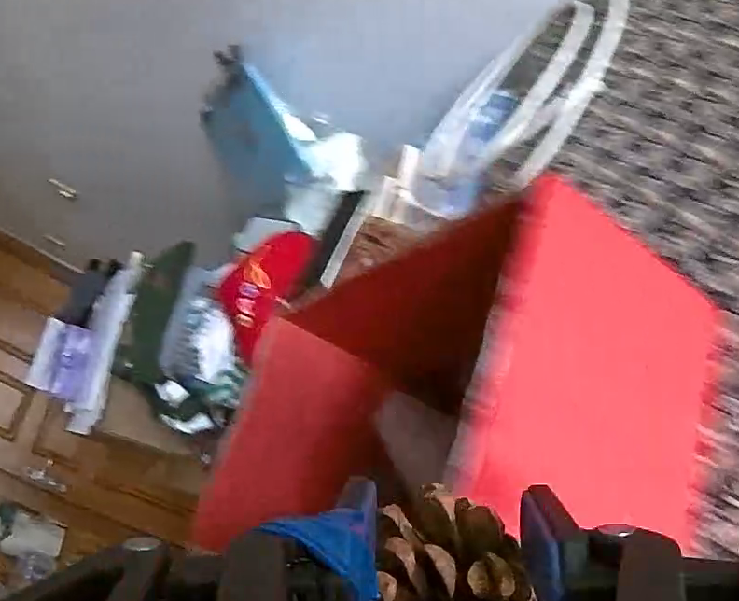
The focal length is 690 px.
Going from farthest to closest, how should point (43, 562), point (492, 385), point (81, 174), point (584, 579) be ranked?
point (43, 562), point (81, 174), point (492, 385), point (584, 579)

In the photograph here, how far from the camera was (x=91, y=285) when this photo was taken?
4.747 ft

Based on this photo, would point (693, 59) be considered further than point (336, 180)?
No

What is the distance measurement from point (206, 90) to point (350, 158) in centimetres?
28.6

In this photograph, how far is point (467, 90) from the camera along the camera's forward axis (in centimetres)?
84.6

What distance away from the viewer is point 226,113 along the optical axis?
104.8cm

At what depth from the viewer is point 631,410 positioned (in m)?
0.269

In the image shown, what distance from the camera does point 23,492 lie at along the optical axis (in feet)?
7.739

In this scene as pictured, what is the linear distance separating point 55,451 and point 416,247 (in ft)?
8.062

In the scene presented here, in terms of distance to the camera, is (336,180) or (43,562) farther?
(43,562)

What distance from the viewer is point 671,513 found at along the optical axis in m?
0.270

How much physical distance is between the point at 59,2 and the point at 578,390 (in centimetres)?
109.0

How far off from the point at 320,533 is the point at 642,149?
1.351 ft

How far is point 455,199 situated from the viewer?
0.681 metres

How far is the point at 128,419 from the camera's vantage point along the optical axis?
126.3cm

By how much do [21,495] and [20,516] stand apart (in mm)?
96

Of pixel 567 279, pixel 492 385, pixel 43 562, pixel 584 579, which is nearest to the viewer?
pixel 584 579

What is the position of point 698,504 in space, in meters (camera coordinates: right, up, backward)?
(0.145, -0.091, -0.277)

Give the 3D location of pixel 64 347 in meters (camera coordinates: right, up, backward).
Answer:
(-0.618, -0.088, -1.315)

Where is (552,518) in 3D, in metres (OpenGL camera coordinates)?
(0.029, -0.035, -0.106)

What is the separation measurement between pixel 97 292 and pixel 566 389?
135.9cm

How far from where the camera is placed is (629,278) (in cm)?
28.5

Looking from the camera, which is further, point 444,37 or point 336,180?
point 336,180
